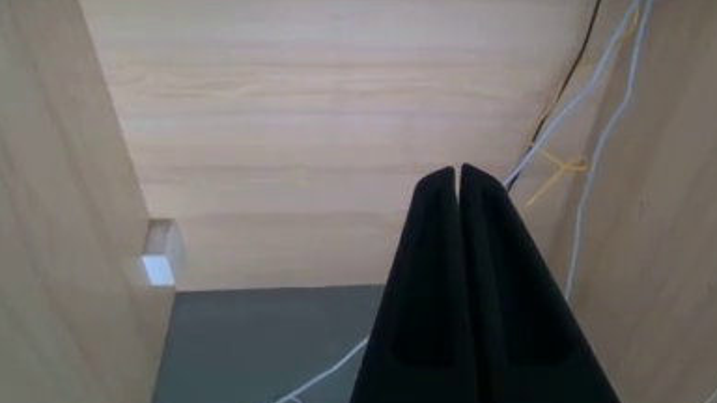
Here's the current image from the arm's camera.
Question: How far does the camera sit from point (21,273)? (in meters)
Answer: Roughly 0.678 m.

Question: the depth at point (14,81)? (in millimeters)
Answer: About 667 mm from the camera.

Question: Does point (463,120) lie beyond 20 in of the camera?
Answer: Yes.

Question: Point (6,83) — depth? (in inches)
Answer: 25.7 in, roughly.

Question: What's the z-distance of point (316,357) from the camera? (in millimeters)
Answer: It's about 1126 mm away.

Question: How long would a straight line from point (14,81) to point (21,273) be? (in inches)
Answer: I get 7.8 in.

